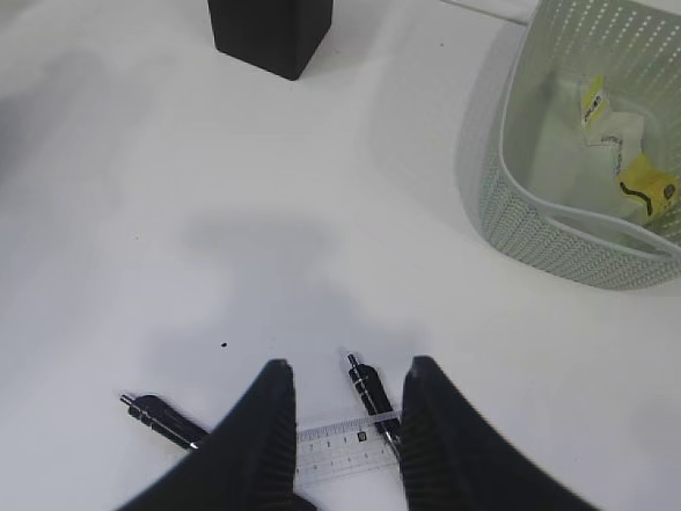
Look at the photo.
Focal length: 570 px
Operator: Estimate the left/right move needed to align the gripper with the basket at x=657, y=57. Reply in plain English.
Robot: That's 247 millimeters to the right.
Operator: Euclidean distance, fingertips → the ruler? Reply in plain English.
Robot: Something like 227 millimeters.
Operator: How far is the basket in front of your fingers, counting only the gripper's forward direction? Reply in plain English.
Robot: About 359 millimeters along the axis.
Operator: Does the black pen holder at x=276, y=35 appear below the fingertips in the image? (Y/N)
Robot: N.
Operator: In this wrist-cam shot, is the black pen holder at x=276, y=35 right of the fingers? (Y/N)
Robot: N.
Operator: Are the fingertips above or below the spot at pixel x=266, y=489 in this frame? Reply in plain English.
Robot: In the frame, the fingertips are above the spot at pixel x=266, y=489.
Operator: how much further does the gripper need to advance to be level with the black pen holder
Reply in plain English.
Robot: About 350 millimeters along the axis.
